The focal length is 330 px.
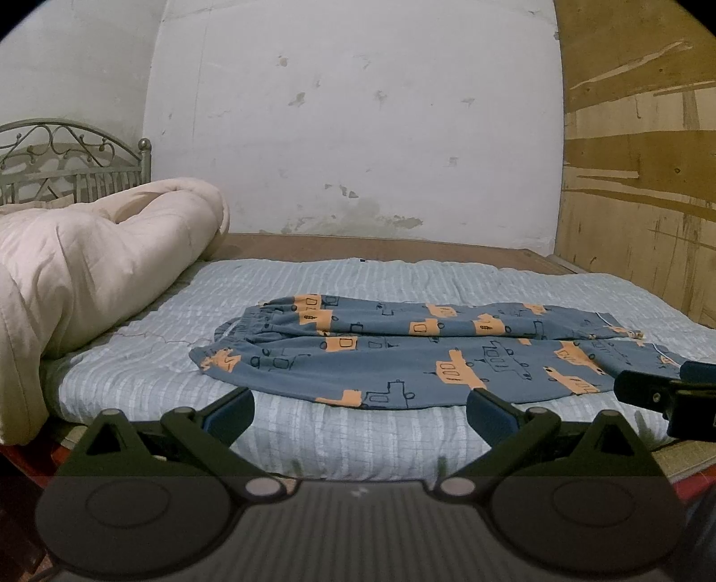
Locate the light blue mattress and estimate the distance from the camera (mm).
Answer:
(157, 358), 329 mm

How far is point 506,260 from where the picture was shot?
1211mm

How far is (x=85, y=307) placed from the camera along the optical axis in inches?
12.73

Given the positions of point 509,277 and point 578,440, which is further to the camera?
point 509,277

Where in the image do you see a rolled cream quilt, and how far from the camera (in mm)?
(90, 278), 335 mm

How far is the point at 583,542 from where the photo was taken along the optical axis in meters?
0.035

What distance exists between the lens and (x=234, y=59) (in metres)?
1.252

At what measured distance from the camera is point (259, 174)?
1480 mm

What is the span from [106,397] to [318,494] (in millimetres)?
297

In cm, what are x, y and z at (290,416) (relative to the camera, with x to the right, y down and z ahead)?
(-5.3, 7.8, 23.4)

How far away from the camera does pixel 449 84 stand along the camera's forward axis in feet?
4.170

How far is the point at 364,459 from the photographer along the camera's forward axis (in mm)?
221

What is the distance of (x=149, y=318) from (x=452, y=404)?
1.496ft

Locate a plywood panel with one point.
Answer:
[640, 157]

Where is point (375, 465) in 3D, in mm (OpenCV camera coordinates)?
(9, 110, 219)

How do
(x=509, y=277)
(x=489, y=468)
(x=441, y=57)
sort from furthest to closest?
(x=441, y=57)
(x=509, y=277)
(x=489, y=468)

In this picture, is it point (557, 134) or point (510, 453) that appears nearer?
point (510, 453)

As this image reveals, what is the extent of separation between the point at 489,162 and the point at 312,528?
1661 millimetres

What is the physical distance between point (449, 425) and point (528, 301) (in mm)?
418

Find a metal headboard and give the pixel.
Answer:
[67,157]

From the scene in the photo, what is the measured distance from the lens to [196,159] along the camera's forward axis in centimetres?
145.3
